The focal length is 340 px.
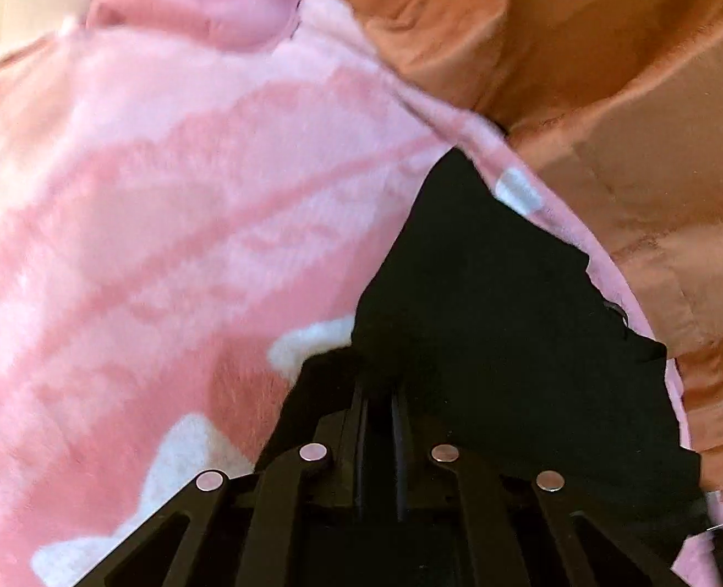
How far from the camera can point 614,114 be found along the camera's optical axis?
15.9 centimetres

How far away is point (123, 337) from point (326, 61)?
227mm

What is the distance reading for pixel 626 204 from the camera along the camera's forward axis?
0.21 metres

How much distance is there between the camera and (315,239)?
0.16m

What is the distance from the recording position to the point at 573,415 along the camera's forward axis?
174 millimetres

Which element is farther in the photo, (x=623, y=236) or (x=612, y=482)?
(x=623, y=236)

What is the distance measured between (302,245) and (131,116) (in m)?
0.14

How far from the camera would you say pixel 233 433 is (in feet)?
0.36

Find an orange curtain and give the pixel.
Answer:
[655, 105]

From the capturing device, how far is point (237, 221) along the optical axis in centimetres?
14.7

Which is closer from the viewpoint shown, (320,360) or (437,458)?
(437,458)

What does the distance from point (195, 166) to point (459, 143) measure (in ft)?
0.65

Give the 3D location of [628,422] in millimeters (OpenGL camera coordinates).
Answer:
(221, -107, -202)

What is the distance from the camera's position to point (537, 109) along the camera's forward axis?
0.844ft

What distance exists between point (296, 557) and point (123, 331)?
0.344 ft

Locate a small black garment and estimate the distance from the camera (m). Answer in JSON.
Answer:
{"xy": [496, 293], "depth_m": 0.184}

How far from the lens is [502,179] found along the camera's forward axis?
0.825ft

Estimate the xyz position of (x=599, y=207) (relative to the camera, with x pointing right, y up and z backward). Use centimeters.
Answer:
(20.1, 7.5, -23.0)

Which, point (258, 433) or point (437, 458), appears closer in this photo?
point (437, 458)
